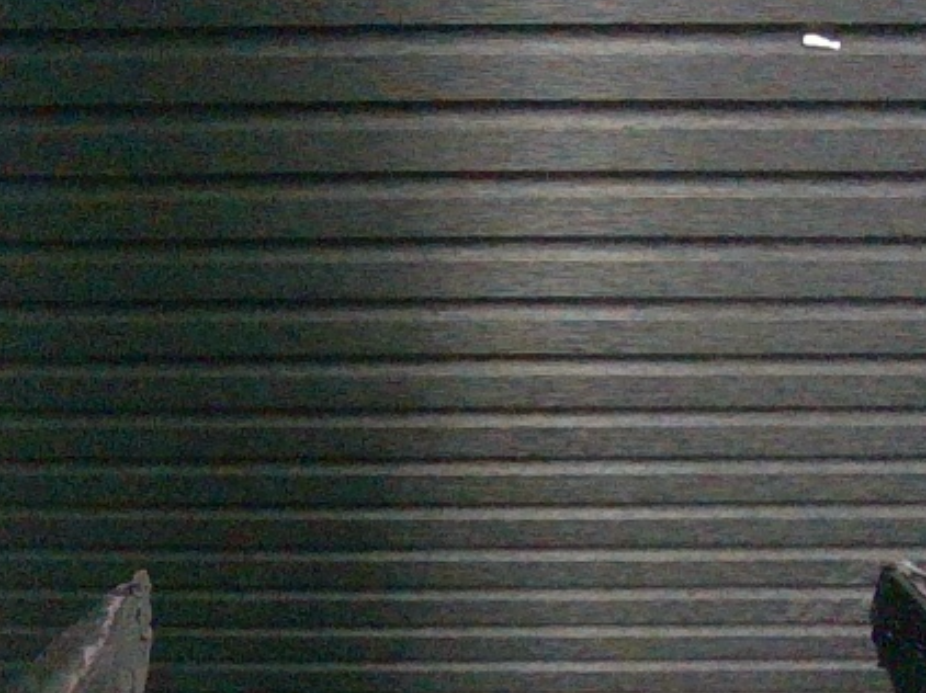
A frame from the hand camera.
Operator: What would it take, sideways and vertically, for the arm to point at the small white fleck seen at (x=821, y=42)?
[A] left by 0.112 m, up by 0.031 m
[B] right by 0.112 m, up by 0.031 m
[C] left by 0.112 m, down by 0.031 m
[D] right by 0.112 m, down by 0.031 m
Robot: [B] right by 0.112 m, up by 0.031 m
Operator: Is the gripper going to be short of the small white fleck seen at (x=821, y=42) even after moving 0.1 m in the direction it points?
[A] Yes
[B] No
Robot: [A] Yes
